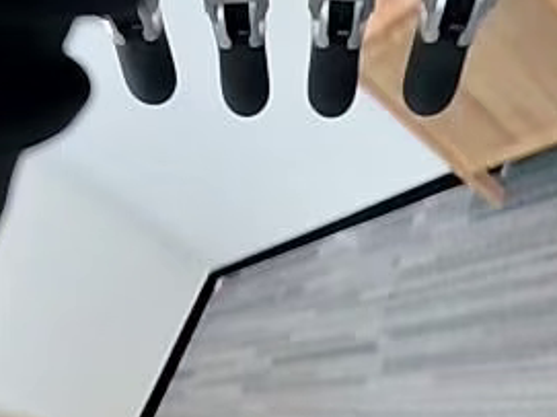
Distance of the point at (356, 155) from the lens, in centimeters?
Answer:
approx. 130.9 centimeters
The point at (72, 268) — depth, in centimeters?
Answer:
approx. 171.2 centimeters
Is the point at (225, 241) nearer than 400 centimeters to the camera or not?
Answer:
yes
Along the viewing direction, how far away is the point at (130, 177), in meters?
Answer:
approx. 1.683 meters
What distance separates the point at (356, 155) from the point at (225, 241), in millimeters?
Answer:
approx. 593 millimeters
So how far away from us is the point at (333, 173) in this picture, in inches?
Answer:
approx. 54.5 inches
